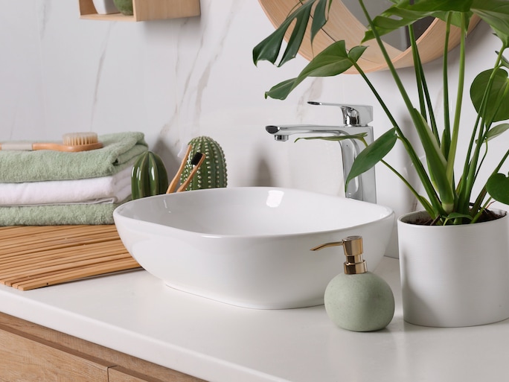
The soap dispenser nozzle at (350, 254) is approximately 0.06m in width.
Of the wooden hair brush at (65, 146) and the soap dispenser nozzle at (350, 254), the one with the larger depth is the wooden hair brush.
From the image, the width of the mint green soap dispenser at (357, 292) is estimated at 0.09m.
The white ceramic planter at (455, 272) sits 1.60m from the camera.
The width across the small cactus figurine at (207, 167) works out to 0.08m.
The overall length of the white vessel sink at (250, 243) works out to 0.42m.
